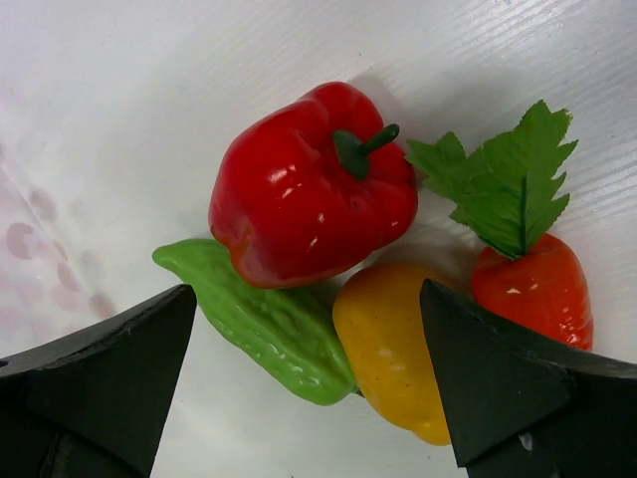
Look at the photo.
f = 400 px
[request] Is the carrot at (532, 289) leftward or rightward of the gripper?
[reply] Right
[request] What distance separates the red bell pepper at (309, 184) from the camera?
[reply] ~13.6 cm
[request] gripper axis vs the red bell pepper at (309, 184): inside 2 cm?
[reply] No
